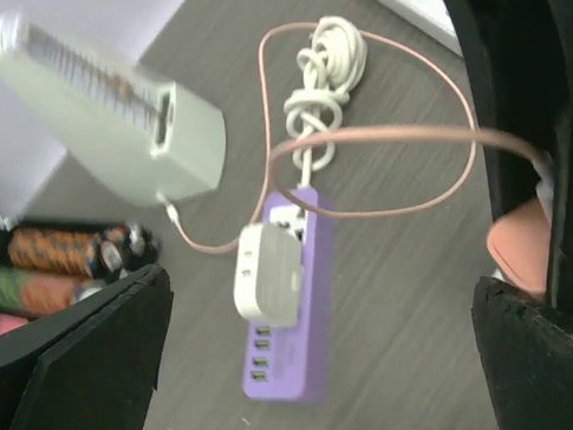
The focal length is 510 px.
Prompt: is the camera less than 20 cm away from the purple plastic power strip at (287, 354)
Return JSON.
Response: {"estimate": false}

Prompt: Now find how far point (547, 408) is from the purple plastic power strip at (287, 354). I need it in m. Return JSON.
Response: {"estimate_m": 0.270}

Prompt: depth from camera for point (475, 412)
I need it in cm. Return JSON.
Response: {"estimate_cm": 30.6}

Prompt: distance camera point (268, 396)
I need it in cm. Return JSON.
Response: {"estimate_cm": 34.8}

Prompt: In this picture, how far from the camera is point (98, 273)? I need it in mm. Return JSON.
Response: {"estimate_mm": 491}

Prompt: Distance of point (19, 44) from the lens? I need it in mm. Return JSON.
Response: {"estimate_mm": 374}

